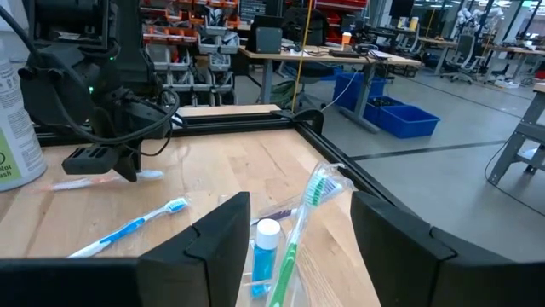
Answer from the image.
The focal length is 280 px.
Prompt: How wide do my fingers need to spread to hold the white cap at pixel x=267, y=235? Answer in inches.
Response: roughly 0.8 in

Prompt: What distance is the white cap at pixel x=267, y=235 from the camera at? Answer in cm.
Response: roughly 25.8 cm

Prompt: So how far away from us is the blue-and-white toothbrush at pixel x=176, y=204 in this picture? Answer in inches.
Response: roughly 16.0 in

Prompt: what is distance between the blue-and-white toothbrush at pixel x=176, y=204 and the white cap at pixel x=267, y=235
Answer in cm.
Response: roughly 20.4 cm

